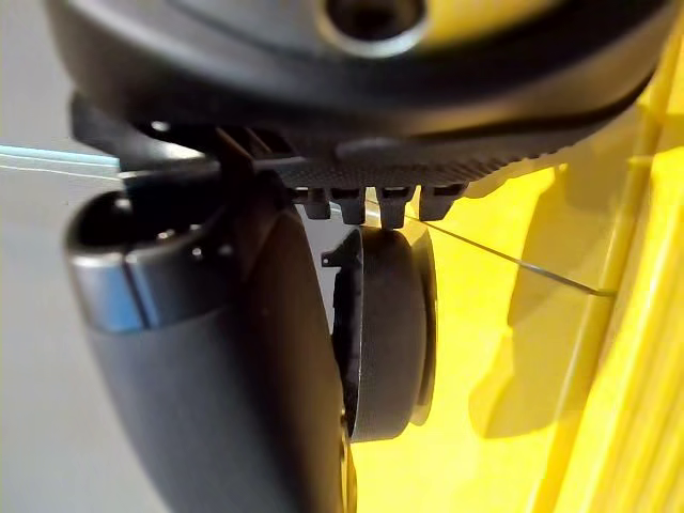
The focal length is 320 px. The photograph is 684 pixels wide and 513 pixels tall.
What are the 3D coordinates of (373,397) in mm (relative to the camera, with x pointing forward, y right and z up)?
(180, 14, -75)

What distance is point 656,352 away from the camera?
85 millimetres

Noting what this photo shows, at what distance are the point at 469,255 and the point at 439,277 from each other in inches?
1.13

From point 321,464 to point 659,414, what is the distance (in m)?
0.09

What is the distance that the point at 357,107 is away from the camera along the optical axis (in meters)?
0.05

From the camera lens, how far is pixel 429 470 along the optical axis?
7.53 inches

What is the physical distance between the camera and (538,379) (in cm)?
12.2

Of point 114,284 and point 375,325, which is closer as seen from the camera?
point 114,284

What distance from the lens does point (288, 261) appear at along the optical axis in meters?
0.07

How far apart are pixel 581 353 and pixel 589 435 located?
0.03m

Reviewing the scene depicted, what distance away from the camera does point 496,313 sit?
14.7cm

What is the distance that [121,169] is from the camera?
56 millimetres

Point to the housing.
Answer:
[390,331]

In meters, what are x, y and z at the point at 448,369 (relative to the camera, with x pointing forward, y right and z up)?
(0.179, 0.055, -0.059)

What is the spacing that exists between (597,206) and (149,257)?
0.13m

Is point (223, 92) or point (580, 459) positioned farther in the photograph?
point (580, 459)

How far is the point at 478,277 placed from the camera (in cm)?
16.2

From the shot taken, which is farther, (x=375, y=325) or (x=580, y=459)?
(x=375, y=325)
